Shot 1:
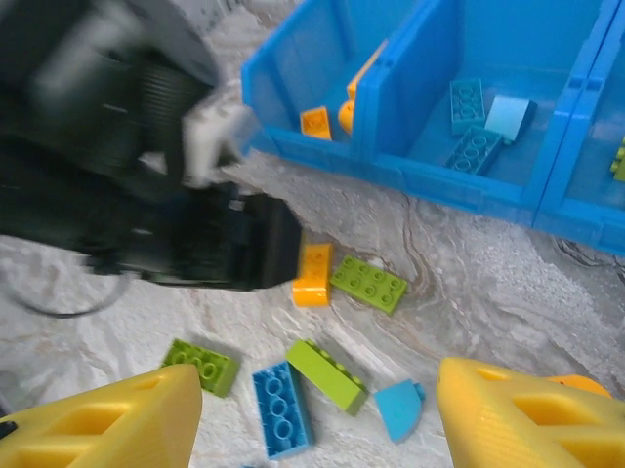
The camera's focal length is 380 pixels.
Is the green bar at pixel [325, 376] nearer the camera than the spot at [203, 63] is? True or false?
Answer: False
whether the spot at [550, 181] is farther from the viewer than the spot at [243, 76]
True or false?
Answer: False
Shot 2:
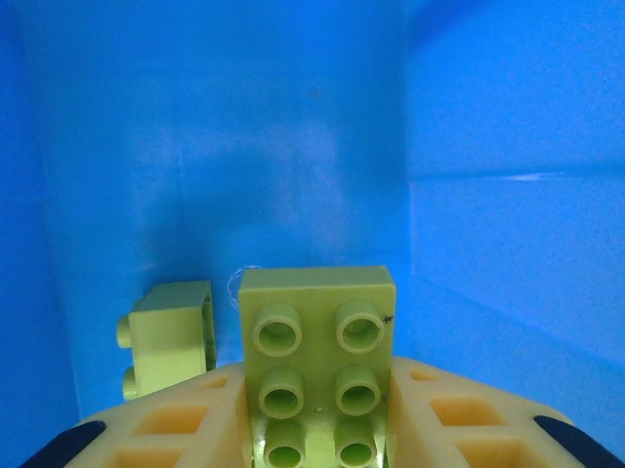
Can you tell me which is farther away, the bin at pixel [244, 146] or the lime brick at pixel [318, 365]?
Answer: The bin
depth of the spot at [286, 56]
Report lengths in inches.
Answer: 5.1 inches
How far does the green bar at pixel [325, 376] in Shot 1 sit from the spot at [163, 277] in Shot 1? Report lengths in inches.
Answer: 5.4 inches
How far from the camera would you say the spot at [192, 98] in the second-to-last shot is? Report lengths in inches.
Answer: 5.5 inches
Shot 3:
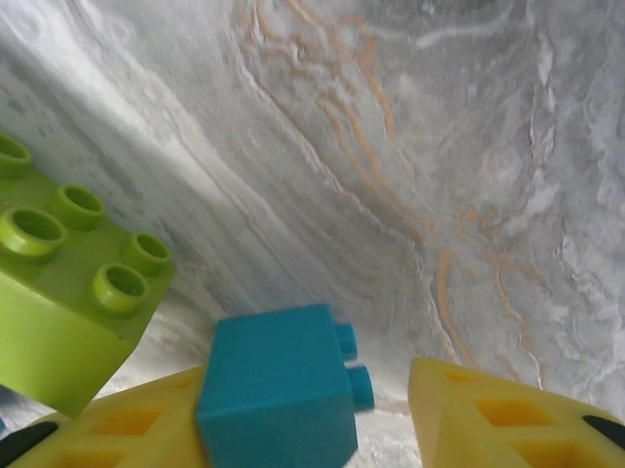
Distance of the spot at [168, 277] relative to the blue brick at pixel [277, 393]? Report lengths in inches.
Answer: 1.4 inches
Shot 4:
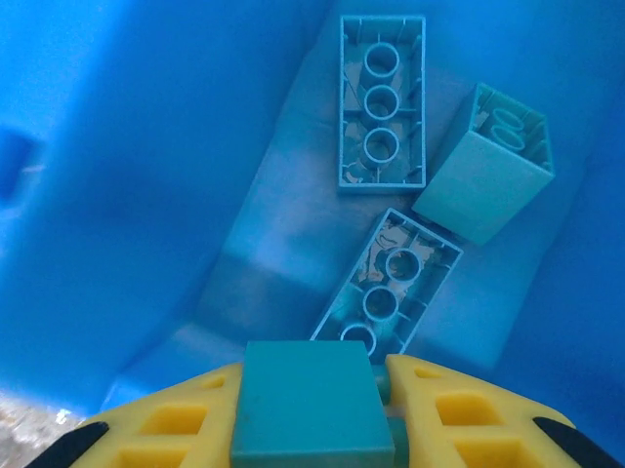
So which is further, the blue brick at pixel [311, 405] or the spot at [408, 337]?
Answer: The spot at [408, 337]
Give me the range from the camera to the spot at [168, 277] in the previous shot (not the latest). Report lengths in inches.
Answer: 3.3 inches
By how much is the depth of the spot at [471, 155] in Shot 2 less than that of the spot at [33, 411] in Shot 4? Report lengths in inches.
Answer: 2.4 inches
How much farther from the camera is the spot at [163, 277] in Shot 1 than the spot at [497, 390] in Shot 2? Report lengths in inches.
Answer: 6.5 inches
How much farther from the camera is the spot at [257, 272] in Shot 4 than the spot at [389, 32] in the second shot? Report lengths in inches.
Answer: 1.1 inches
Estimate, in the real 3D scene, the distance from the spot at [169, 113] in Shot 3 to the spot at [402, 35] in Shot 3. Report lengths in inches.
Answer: 2.0 inches
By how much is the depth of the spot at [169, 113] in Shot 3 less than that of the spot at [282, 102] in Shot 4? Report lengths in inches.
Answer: 3.1 inches
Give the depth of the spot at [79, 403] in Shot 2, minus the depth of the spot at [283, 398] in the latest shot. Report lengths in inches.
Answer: 2.3 inches
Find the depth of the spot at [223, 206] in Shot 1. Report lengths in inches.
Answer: 8.7 inches
